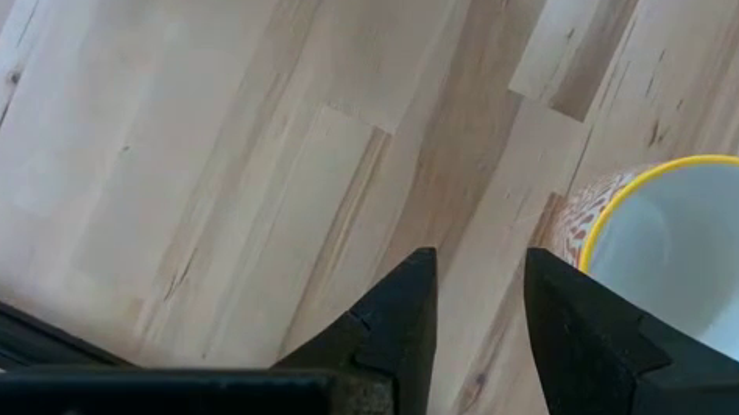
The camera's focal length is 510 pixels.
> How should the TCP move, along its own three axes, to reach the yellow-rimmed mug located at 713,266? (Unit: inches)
In the end effector's own frame, reaching the yellow-rimmed mug located at 713,266 takes a move of 5.2 inches right, 3.0 inches down and 5.5 inches forward.
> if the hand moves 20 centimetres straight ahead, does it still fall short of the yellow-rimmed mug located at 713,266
nope
